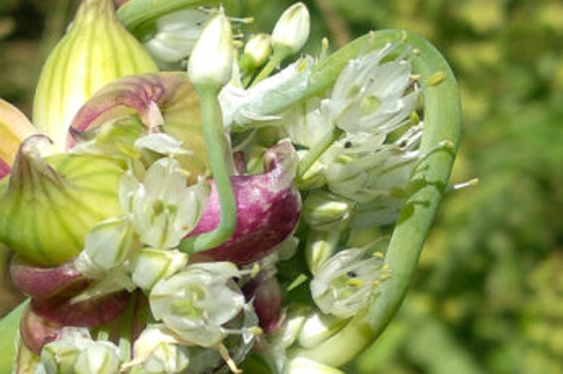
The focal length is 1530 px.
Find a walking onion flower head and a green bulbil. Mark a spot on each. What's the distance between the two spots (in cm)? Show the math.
Walking onion flower head: pixel (202, 207), depth ≈ 12.6 cm
Green bulbil: pixel (51, 202), depth ≈ 12.3 cm
Gap in the image plane ≈ 1.2 cm
Depth gap = 12.6 - 12.3 = 0.3 cm
Straight-line distance = √(gap in the image plane² + depth gap²) = √(1.2² + 0.3²) = 1.2 cm
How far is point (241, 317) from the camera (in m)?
0.13
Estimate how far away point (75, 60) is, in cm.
13.5
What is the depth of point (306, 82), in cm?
13.3
